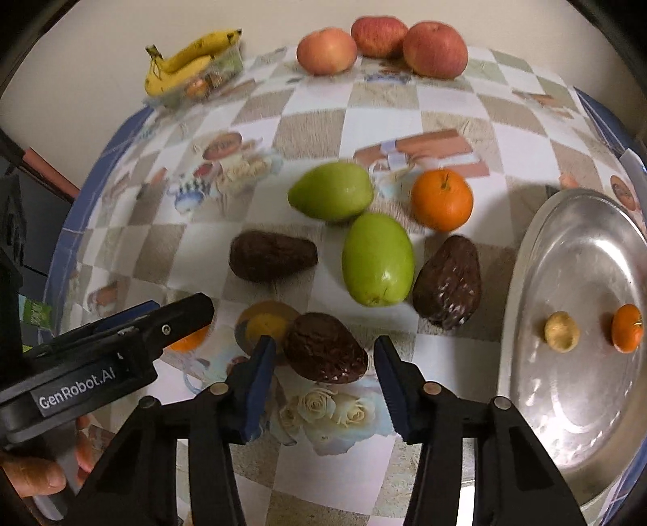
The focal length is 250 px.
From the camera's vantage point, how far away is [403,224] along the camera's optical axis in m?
0.15

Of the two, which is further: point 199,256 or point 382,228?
point 199,256

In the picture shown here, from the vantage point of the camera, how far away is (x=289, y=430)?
5.09 inches

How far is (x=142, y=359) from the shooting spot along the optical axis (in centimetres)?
6.6

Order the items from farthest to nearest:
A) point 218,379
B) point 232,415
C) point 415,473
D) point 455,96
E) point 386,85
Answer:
1. point 386,85
2. point 455,96
3. point 218,379
4. point 415,473
5. point 232,415

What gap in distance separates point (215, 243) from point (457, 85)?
0.967 feet

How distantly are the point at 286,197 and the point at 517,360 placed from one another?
193 millimetres

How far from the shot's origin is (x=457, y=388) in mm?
115

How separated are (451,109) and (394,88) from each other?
6.4 centimetres

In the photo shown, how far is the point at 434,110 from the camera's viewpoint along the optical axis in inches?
6.52

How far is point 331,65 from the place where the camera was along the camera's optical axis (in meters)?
0.21

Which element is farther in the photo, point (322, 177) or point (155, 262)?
point (155, 262)

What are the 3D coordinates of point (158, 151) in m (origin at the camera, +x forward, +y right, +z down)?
(0.269, -0.239, -0.185)

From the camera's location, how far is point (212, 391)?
0.240ft

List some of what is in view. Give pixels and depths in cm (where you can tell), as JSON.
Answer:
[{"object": "steel tray", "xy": [574, 397]}, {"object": "dark avocado", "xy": [324, 349], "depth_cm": 11.5}, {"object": "pale round fruit", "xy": [561, 332]}, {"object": "half-shaded yellow fruit", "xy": [267, 326], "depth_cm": 13.2}]

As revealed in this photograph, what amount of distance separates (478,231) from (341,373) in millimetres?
122

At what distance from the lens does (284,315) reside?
15.2cm

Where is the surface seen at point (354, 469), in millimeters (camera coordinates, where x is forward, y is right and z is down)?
(113, 19, 113)
